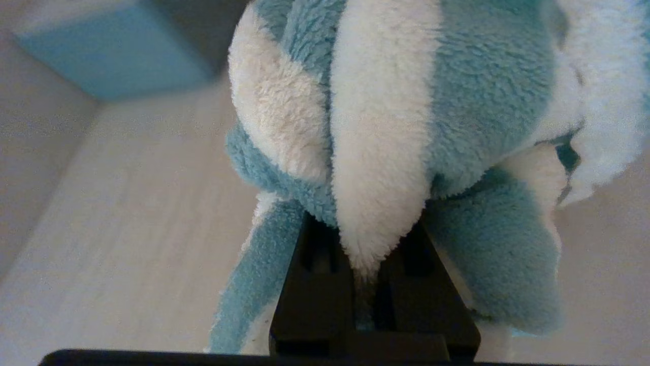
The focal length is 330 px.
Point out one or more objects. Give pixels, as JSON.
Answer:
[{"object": "fluffy teal-and-white striped fleece cloth", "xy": [396, 116]}]

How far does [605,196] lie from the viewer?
0.207 metres
